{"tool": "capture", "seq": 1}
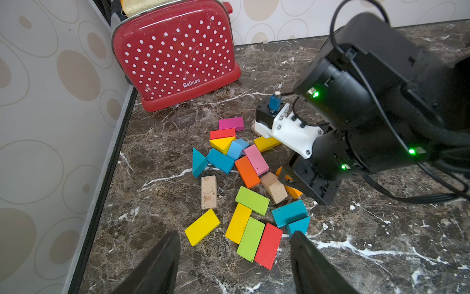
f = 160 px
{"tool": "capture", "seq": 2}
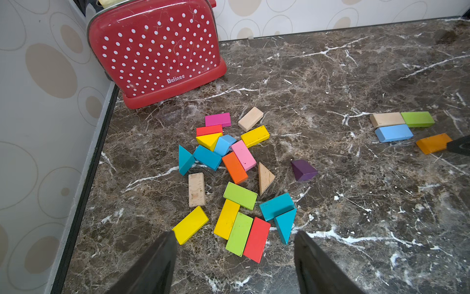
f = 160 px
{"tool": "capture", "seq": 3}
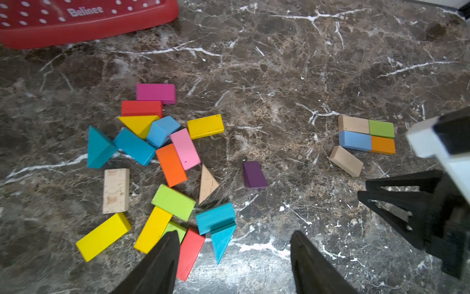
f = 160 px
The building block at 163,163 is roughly 3.0 cm across.
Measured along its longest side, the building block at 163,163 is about 6.0 cm.
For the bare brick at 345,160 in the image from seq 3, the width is 3.4 cm.
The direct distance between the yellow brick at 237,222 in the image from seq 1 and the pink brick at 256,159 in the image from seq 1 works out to 12.1 cm.
